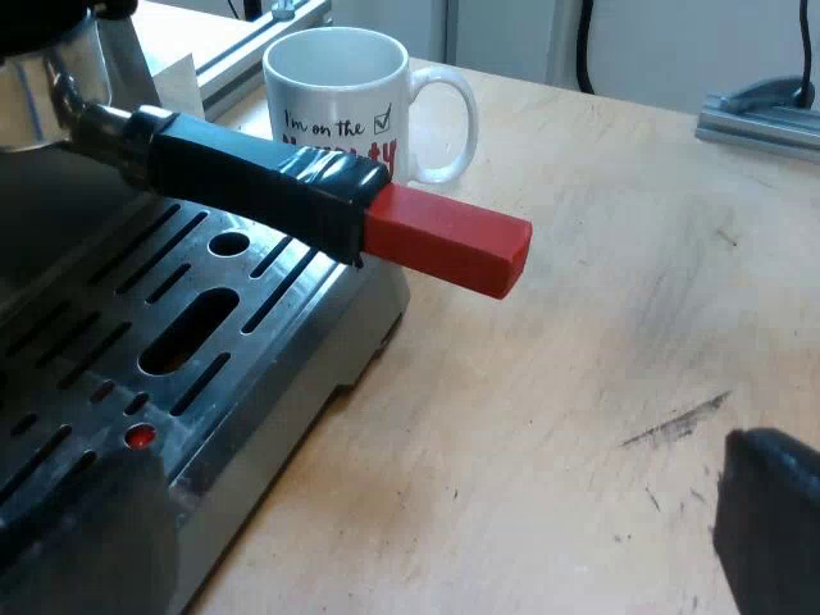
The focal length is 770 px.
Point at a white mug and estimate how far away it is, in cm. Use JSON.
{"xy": [342, 89], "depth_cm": 40.8}
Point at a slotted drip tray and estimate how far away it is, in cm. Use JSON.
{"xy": [132, 355], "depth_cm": 31.2}
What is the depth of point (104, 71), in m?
0.259
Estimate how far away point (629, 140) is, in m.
0.564
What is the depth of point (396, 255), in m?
0.225
